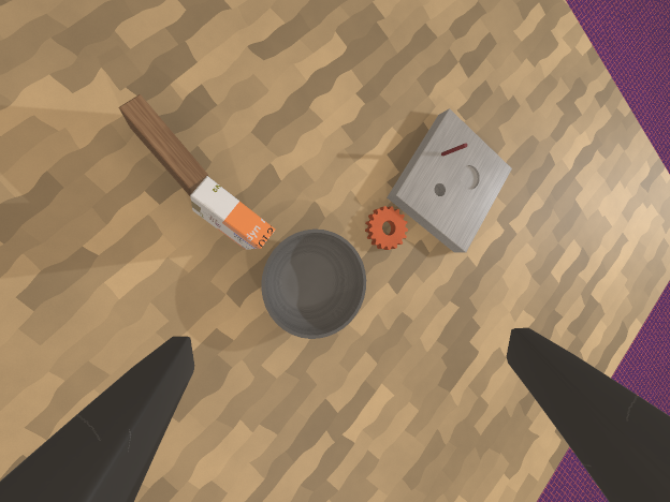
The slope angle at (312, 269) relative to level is 0 deg.
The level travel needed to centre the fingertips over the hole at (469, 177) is 9.7 inches.
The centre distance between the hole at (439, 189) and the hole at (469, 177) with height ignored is 1.6 inches.
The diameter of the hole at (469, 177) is 1.0 inches.
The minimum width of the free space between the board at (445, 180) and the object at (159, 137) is 6.8 inches.
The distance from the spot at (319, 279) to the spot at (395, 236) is 3.5 inches.
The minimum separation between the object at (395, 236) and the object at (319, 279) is 1.3 inches.
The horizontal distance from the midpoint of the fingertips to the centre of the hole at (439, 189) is 8.1 inches.
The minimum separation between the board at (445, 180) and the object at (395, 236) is 0.2 inches.
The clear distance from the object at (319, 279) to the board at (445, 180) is 2.8 inches.
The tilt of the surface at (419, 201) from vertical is 90 deg.
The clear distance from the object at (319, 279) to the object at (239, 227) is 0.6 inches.
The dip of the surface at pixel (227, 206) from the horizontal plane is 0 deg.
